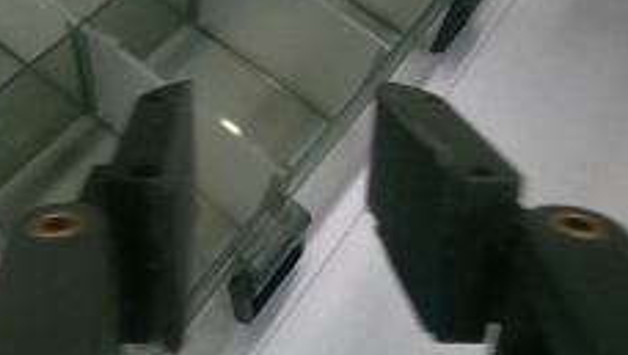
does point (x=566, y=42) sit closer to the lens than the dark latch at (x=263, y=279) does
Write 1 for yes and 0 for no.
0

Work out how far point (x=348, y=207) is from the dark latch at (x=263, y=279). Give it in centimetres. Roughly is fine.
5 centimetres

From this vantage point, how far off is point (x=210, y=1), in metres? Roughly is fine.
0.18 metres

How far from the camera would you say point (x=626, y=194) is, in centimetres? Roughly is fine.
21 centimetres

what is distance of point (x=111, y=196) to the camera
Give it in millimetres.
79 millimetres

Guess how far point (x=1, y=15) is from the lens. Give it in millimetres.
163 millimetres

